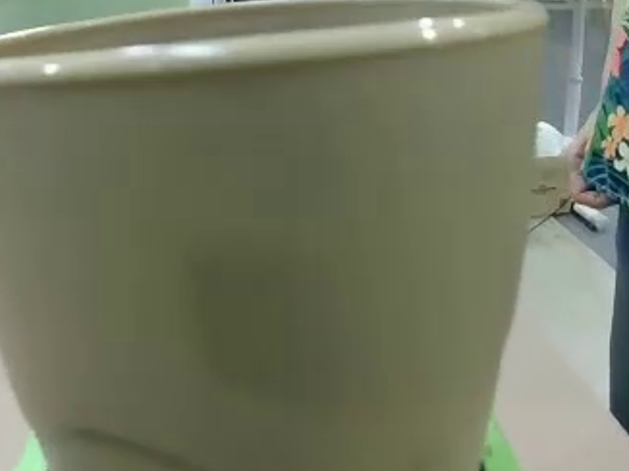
[request] Which one is deeper in the image, the surface at 346,321 or the surface at 589,259? Format: JSON
[reply] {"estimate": "surface at 589,259"}
[request] Which is the far one, the surface at 595,166 or the surface at 498,238? Format: JSON
[reply] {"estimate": "surface at 595,166"}
[request] Measure the surface at 595,166 to the surface at 402,153, straight line. I need it in mm. Format: JSON
[reply] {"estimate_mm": 551}
[request] Camera-to-surface at 628,358 range? I need it in mm. Format: JSON
[reply] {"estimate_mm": 669}
[request] Guess how far the surface at 402,153 is from the lens. I need it in mm. Format: JSON
[reply] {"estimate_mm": 56}
[request] Tell me the distance from the camera to the surface at 188,356. I need it in mm. Format: JSON
[reply] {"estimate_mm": 62}
[request] how far is it the surface at 188,356 to the surface at 589,259
I need it in mm. Format: JSON
[reply] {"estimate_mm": 2150}
